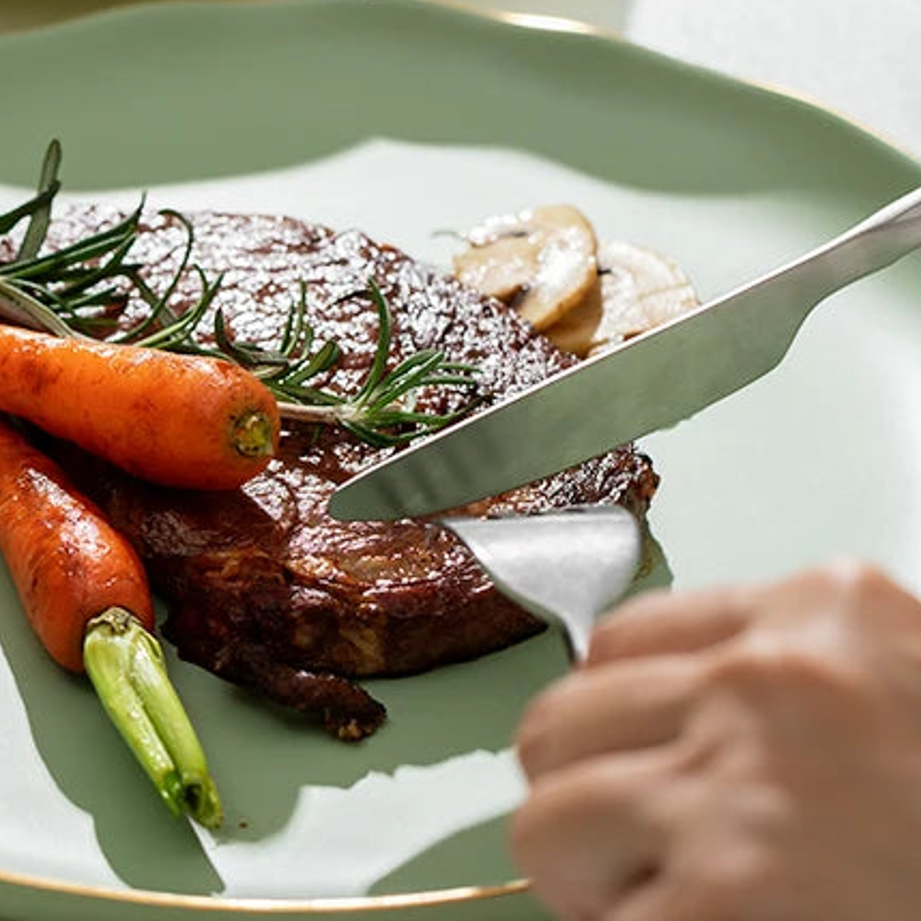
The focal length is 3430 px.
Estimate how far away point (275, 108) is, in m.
0.684
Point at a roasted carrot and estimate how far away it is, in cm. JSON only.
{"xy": [69, 582], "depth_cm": 55.4}
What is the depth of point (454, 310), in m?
0.607
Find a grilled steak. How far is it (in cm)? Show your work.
Position in the image: (280, 522)
Endpoints: (331, 230), (340, 737)
Span in pixels = √((340 − 331)² + (737 − 230)²) = 507 px
Actual span ≈ 8.4 cm
Distance from the camera = focal length × actual span / span in pixels = 3430 × 8.4 / 507 = 56.8 cm
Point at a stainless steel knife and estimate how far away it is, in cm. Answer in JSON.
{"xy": [645, 374], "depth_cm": 56.3}
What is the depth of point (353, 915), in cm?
51.2
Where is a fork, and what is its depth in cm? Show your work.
Position in the image: (559, 563)
Endpoints: (439, 520), (630, 580)
Span in pixels = √((630 − 439)² + (580 − 520)²) = 200 px
Actual span ≈ 2.8 cm
Distance from the camera = focal length × actual span / span in pixels = 3430 × 2.8 / 200 = 48.0 cm
